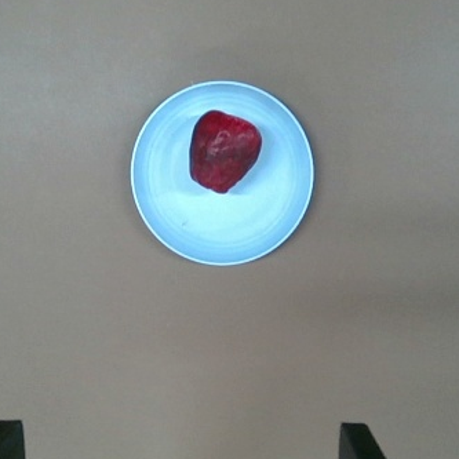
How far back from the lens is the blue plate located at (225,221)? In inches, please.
Estimated at 24.0 in.
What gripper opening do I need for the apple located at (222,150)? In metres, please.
Close to 0.066 m.
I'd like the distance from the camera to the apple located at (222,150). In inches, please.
The depth is 21.0 in.
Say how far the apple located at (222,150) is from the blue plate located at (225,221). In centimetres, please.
approx 10.2 cm
